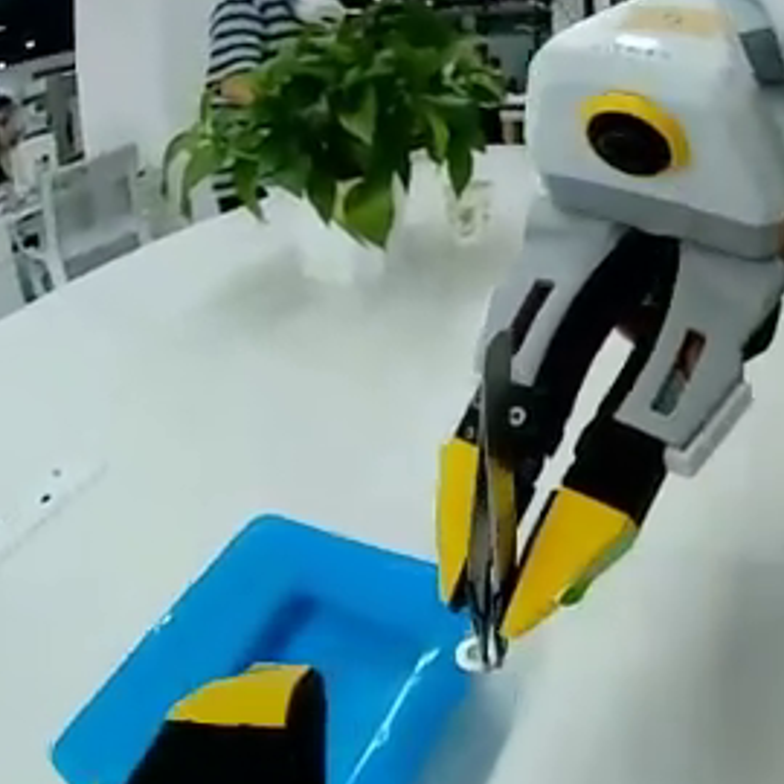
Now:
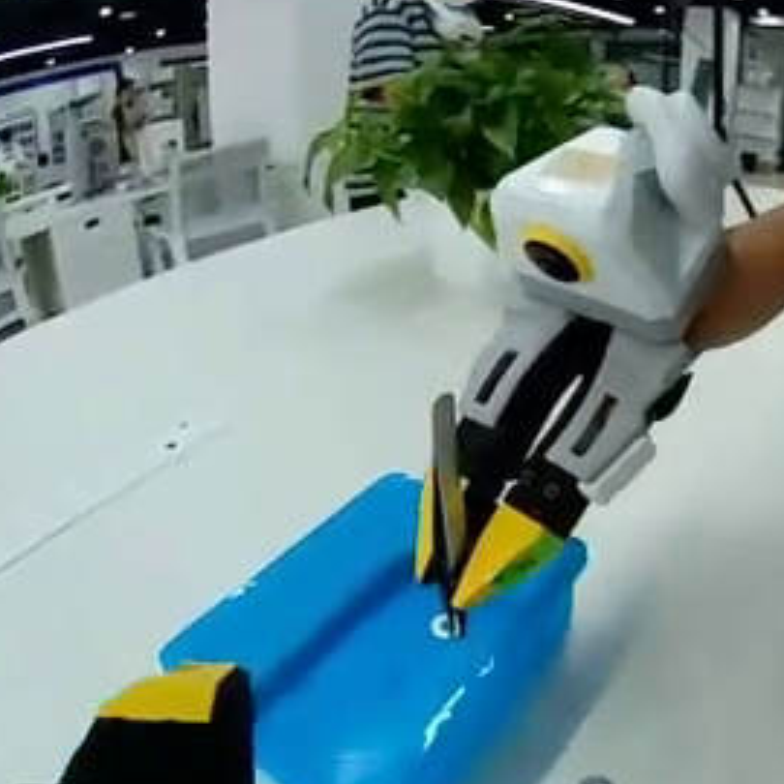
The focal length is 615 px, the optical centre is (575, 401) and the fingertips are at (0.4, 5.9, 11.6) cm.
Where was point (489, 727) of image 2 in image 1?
out of view
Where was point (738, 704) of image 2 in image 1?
[670, 730]
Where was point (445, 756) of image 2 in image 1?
out of view
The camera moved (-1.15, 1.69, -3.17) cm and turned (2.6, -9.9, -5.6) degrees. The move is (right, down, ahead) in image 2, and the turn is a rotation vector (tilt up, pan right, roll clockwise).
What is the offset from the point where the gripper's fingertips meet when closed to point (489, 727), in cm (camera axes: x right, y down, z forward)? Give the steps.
Match in image 1: out of view, so can't triangulate
Estimated depth ≈ 23.0 cm
Right of the camera ≈ -3.6 cm
Down from the camera ≈ 13.7 cm
From the fingertips = (right, down, depth) - fingertips = (-3.6, 13.7, 23.0) - (0.4, 5.9, 11.6) = (-4.0, 7.8, 11.4) cm
Between the fingers? no
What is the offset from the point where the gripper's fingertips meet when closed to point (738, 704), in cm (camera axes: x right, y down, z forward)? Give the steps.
Match in image 1: (670, 730)
Lens distortion: noticeable, but triangulation still works here
Corrected for the turn = (670, 730) rotated by (-2.6, 9.9, 5.6) degrees = (750, 794)
Parallax in y = 794 - 704 = 90 px
Pixels from centre = 794 - 401 = 393 px
Depth = (focal length * move down - pixels from centre * move ahead) / parallax = (615 * 1.69 - 393 * (-3.17)) / 90 = (1039.35 - (-1245.81)) / 90 = 2285.16 / 90 = 25.4 cm
Right of the camera ≈ 7.6 cm
Down from the camera ≈ 14.1 cm
From the fingertips = (right, down, depth) - fingertips = (7.6, 14.1, 25.4) - (0.4, 5.9, 11.6) = (7.2, 8.2, 13.8) cm
Between the fingers? no
